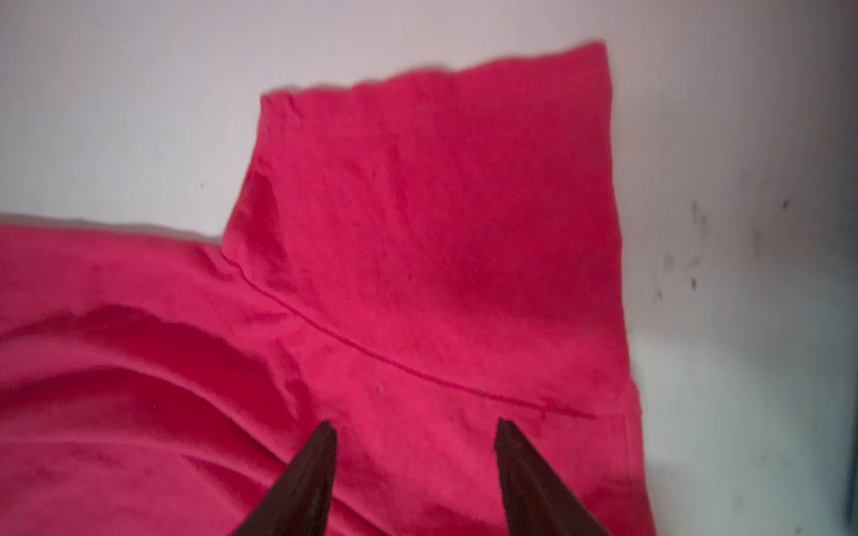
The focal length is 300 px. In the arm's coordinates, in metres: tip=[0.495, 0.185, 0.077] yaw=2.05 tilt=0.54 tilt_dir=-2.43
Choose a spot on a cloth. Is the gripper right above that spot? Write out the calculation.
Cloth: at (403, 302)
Spot straight below the gripper: (427, 374)
Offset right in the picture ≈ -0.013 m
Offset up in the picture ≈ 0.035 m
Picture right, in the arm's axes = (cos(yaw), sin(yaw)) = (cos(2.05), sin(2.05)) = (-0.461, 0.887)
Picture up, in the arm's axes = (-sin(yaw), cos(yaw)) = (-0.887, -0.461)
Move = offset right · picture right + offset up · picture up = -0.013 · (-0.461, 0.887) + 0.035 · (-0.887, -0.461) = (-0.025, -0.028) m
New position = tip + move = (0.495, 0.185) + (-0.025, -0.028) = (0.470, 0.157) m
Length of the move = √((-0.025)² + (-0.028)²) = 0.038 m
Lined up (within 0.02 m)? 0.038 ≥ 0.02, so no
